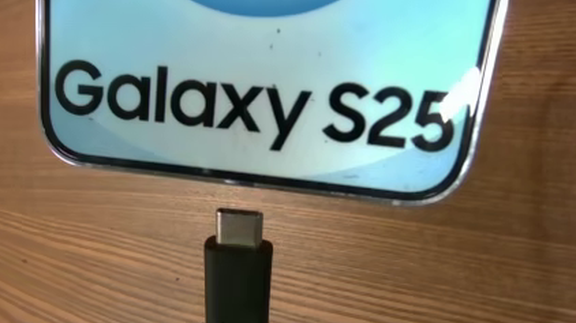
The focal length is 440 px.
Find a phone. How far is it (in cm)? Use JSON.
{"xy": [292, 79], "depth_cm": 6.7}
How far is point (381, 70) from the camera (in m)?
0.065
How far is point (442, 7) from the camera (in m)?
0.063
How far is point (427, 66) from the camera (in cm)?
6.4
